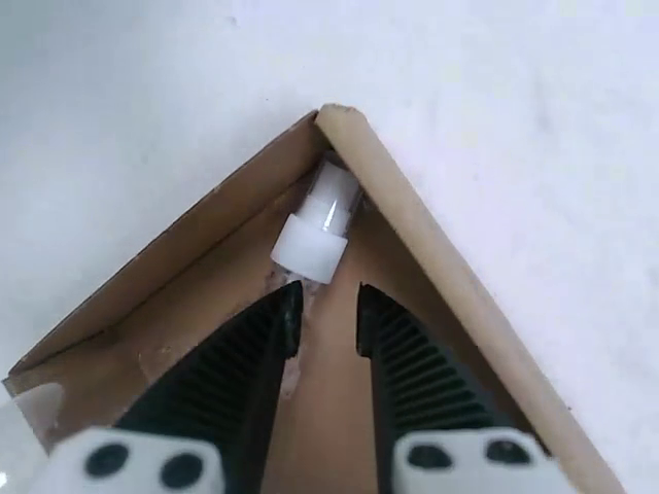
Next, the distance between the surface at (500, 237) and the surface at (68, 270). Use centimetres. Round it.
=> 20
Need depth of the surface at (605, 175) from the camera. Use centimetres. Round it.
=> 15
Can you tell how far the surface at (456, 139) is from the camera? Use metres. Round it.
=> 0.16
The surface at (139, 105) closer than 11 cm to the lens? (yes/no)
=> No.
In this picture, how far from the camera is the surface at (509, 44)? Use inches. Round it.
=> 6
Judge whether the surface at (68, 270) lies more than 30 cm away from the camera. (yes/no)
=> No.
